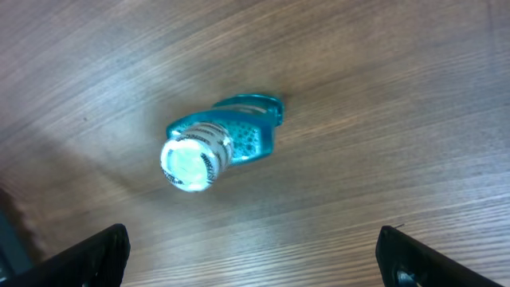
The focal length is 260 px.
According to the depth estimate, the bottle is 165 millimetres from the camera.
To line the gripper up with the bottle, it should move 20 millimetres left and 6 millimetres up.
